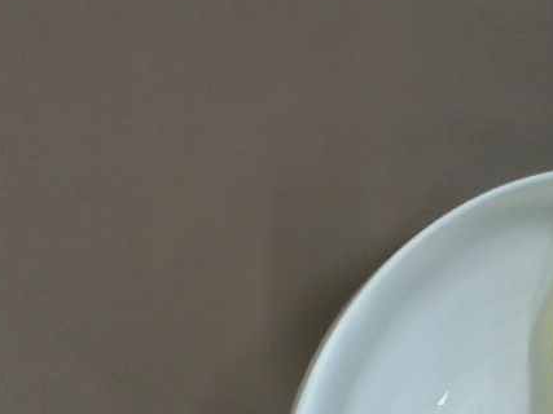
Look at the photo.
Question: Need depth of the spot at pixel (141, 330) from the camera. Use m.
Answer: Approx. 0.173 meters.

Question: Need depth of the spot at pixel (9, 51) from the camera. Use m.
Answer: Approx. 0.163 meters.

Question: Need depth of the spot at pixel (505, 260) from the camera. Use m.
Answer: Approx. 0.185 meters.

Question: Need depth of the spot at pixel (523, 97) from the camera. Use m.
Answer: Approx. 0.195 meters.

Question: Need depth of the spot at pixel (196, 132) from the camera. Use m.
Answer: Approx. 0.174 meters.

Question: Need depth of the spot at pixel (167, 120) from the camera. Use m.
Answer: Approx. 0.172 meters.

